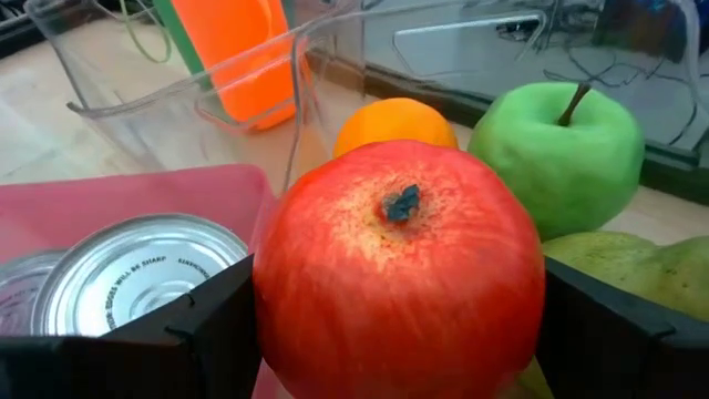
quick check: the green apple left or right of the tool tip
I'd say right.
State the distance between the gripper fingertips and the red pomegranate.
About 4.3cm from the red pomegranate.
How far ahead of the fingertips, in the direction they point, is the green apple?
5.4cm more.
